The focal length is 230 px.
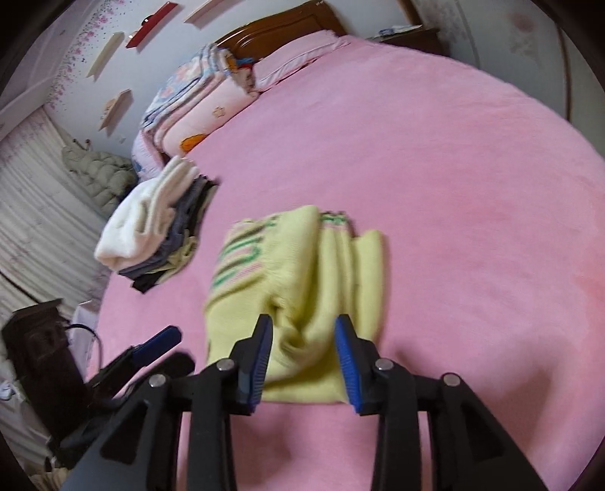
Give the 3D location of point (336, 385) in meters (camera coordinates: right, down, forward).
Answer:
(0.025, 0.097, 0.159)

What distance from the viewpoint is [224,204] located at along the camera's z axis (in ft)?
1.532

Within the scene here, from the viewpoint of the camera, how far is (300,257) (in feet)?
0.628

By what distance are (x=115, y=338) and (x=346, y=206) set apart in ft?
2.476

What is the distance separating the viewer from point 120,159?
4.687ft

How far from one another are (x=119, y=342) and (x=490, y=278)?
0.785 meters

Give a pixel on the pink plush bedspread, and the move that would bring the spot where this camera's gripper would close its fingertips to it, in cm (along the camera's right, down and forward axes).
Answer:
(453, 188), offset (15.3, -11.0, 6.3)

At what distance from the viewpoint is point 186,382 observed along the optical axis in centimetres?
6.3

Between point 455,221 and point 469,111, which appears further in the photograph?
point 469,111

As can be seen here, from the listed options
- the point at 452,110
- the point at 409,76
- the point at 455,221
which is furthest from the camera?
the point at 409,76

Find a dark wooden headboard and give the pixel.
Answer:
[280, 27]

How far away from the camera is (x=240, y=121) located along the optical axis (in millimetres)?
878

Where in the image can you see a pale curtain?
(34,211)

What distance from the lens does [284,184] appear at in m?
0.369

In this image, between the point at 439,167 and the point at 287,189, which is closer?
the point at 439,167

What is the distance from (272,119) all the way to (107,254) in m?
0.614

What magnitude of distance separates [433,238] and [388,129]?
0.717 feet

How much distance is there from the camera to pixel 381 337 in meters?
0.168

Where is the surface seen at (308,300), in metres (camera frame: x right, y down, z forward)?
(0.004, 0.032, 0.181)

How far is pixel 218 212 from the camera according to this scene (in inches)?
18.27

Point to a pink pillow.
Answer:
[298,52]
